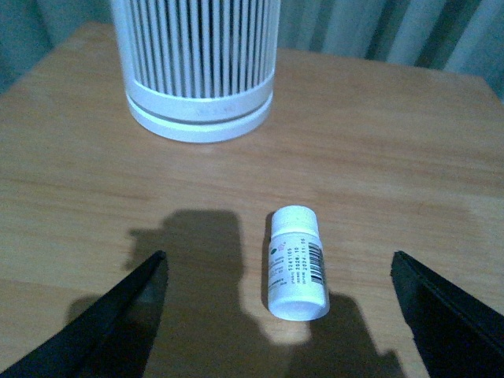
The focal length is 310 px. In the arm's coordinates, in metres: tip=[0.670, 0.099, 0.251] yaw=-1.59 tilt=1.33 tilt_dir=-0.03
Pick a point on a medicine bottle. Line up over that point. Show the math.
Medicine bottle: at (298, 295)
Where the gripper would land: (259, 346)
Gap right in the picture ≈ 0.016 m
Gap up in the picture ≈ 0.013 m
Picture right, in the arm's axes = (cos(yaw), sin(yaw)) = (cos(-1.59), sin(-1.59)) = (-0.019, -1.000)
Picture up, in the arm's axes = (-sin(yaw), cos(yaw)) = (1.000, -0.019)
Move = gap right * picture right + gap up * picture up = 0.016 * (-0.019, -1.000) + 0.013 * (1.000, -0.019) = (0.013, -0.016) m
Goal = tip + move = (0.670, 0.099) + (0.013, -0.016) = (0.683, 0.083) m
Length of the move = sqrt(0.013^2 + (-0.016)^2) = 0.021 m
Lined up before the move (within 0.02 m)? 0.021 >= 0.02, so no
